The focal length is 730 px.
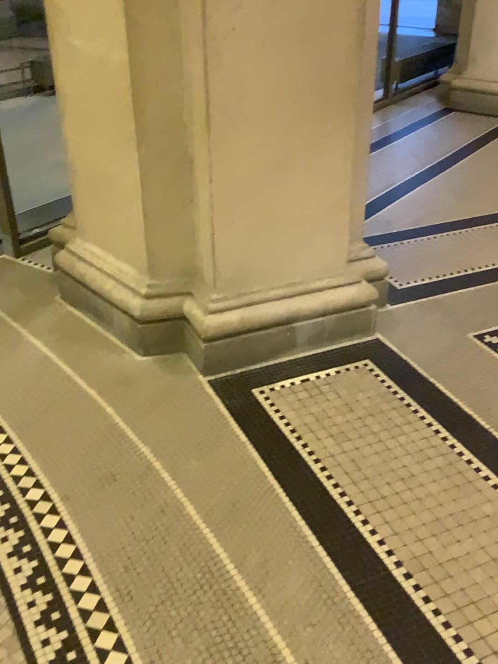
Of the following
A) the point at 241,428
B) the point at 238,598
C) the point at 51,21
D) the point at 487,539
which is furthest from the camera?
the point at 51,21

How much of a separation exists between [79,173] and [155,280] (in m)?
0.55

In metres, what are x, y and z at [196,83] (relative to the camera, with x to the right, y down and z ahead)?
(-0.16, -0.78, 2.32)

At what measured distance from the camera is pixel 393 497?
2053 millimetres

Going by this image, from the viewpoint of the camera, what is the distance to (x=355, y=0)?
2305mm

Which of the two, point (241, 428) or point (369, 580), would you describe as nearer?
point (369, 580)

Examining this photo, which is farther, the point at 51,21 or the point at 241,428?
the point at 51,21

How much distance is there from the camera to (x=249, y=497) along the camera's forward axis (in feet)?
6.76

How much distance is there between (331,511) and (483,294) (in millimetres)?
1559

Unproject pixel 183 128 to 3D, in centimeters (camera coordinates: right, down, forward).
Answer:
(-22, -68, 246)

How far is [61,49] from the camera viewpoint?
267cm

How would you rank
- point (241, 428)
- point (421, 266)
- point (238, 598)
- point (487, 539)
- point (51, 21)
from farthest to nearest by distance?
point (421, 266) > point (51, 21) > point (241, 428) > point (487, 539) > point (238, 598)

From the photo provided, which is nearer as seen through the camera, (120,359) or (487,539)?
(487,539)

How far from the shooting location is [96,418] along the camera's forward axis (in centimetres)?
239

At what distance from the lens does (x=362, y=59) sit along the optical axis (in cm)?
241

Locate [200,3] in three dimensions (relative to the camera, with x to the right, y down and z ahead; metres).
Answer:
(-0.14, -0.98, 2.19)

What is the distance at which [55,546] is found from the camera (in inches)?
75.3

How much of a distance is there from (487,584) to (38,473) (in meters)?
1.28

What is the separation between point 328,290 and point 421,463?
0.81 meters

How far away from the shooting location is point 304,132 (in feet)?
8.02

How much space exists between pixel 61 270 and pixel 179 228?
2.45 feet

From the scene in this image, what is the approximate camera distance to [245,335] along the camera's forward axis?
2652 millimetres

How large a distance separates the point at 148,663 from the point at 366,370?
1.35 meters
